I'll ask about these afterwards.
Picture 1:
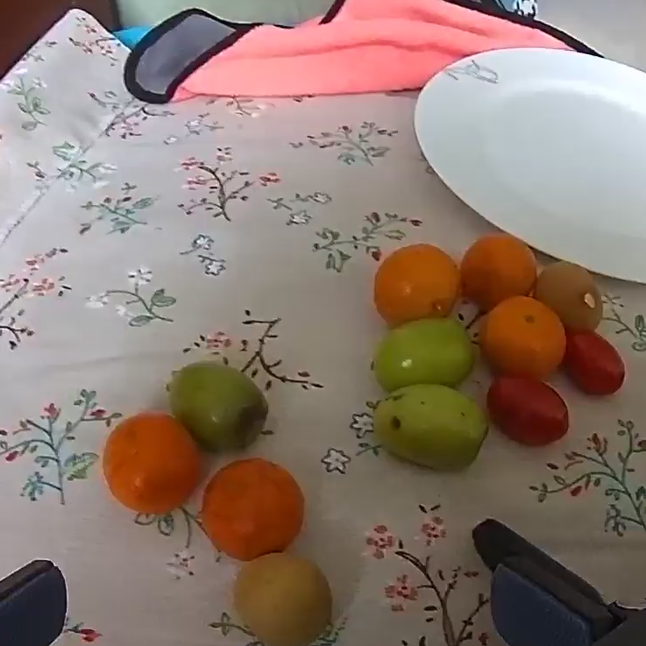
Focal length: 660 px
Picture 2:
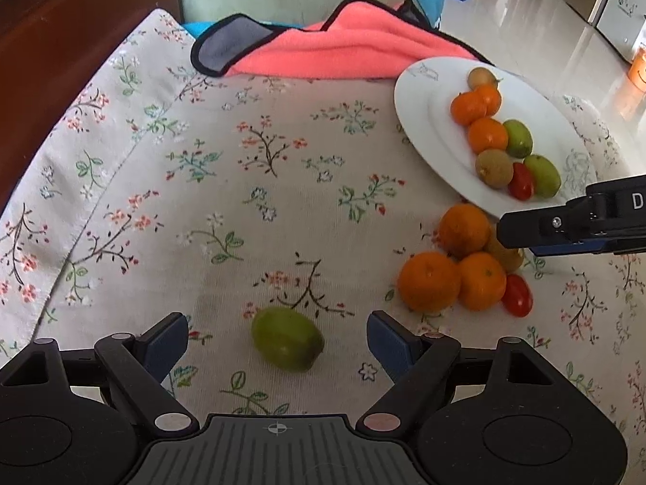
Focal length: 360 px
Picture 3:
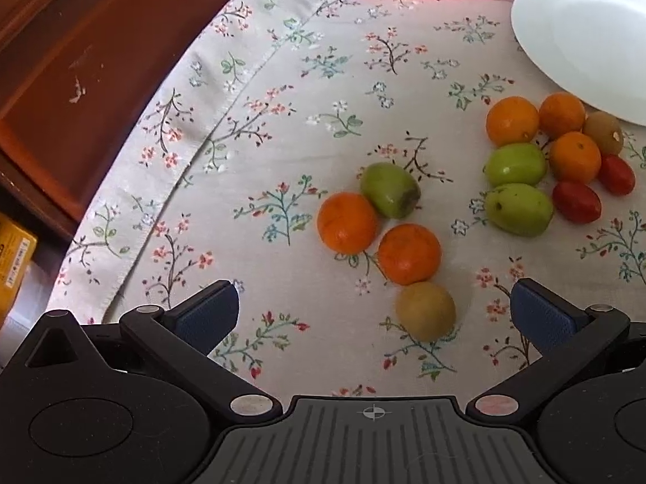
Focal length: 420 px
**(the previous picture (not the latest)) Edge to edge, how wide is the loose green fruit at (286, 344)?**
I'd say 3.5 centimeters.

